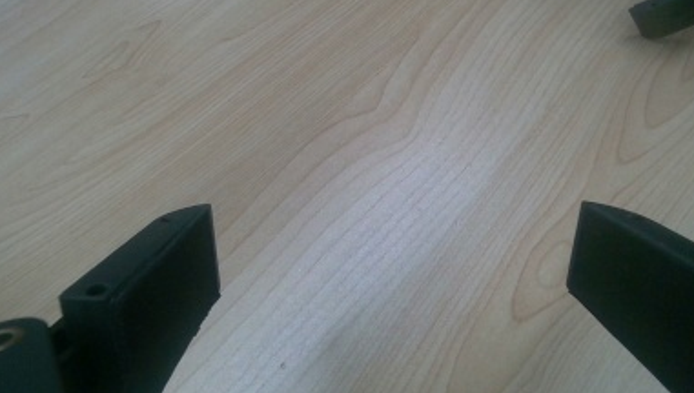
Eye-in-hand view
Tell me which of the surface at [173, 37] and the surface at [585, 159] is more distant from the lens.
the surface at [173, 37]
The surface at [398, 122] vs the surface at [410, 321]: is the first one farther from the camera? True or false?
true
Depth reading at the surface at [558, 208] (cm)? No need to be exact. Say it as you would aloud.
nineteen centimetres
